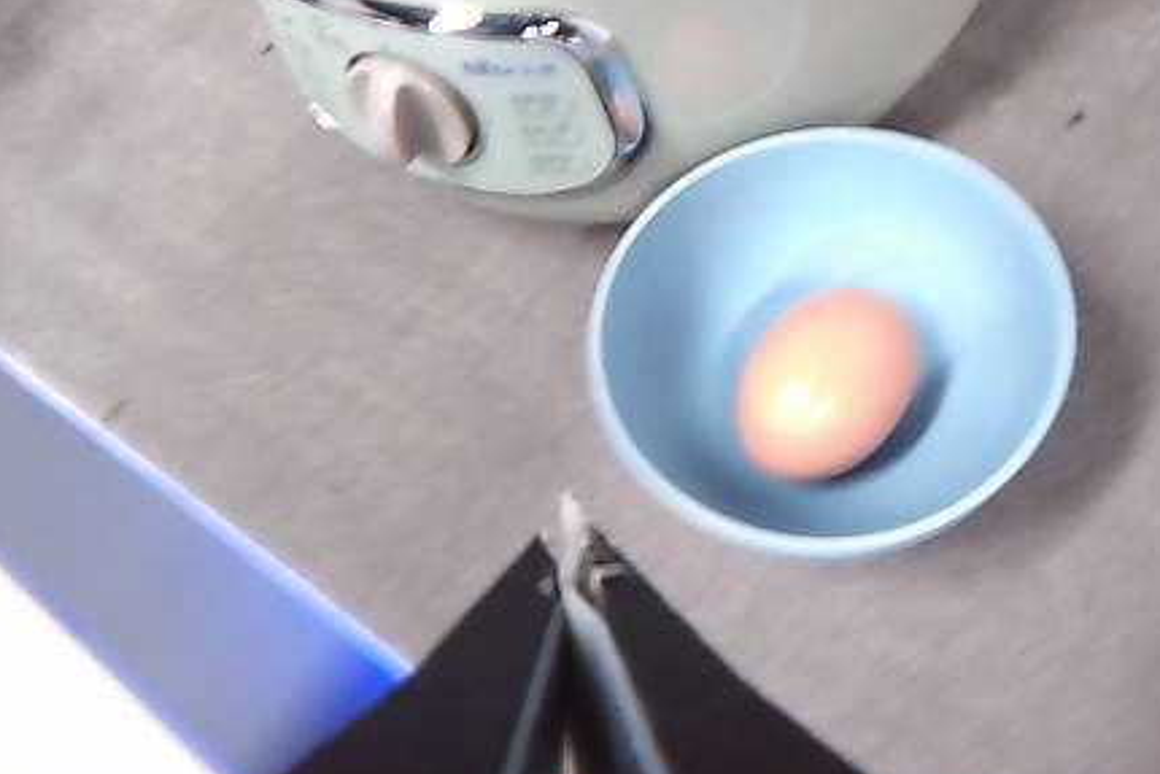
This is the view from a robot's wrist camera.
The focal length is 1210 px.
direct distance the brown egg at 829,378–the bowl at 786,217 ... 5.8 centimetres
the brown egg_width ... 5.6 centimetres
